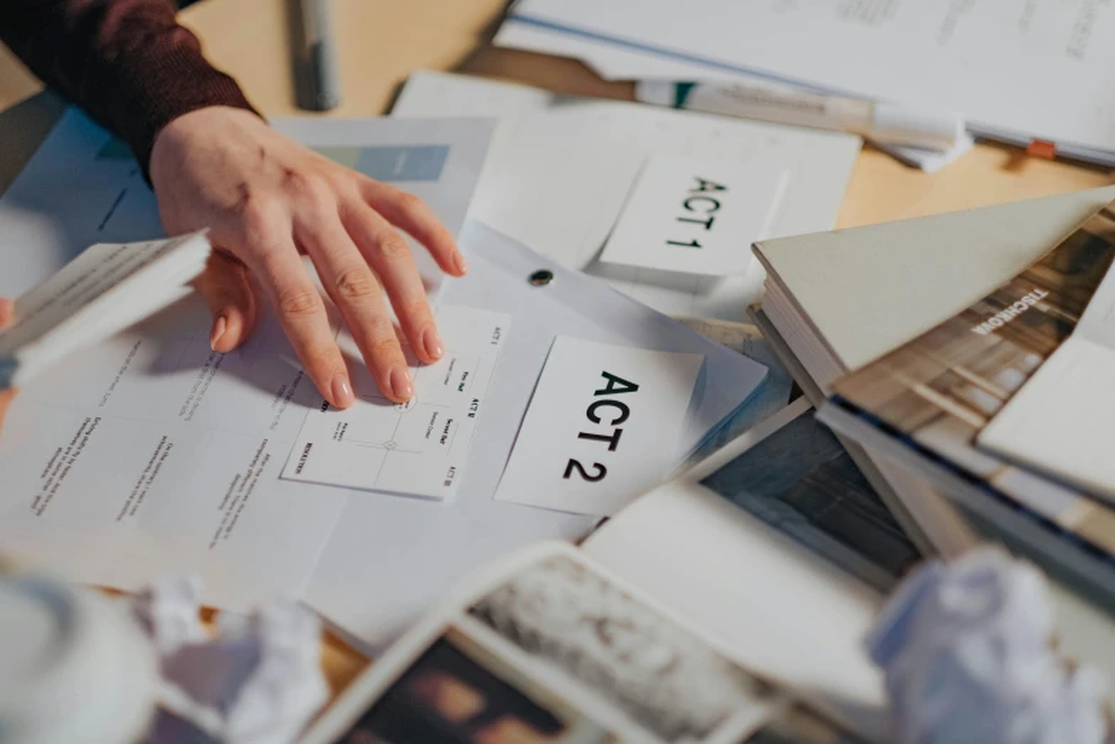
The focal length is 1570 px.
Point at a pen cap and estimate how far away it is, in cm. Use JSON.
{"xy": [913, 127], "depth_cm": 73.5}
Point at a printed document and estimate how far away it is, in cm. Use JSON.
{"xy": [601, 166], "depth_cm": 74.5}
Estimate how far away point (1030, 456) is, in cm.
51.4
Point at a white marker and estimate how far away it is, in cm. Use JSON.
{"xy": [809, 111], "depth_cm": 75.4}
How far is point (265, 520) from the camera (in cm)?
58.6
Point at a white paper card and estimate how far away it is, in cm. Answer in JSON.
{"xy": [409, 426], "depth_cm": 61.7}
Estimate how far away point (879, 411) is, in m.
0.53
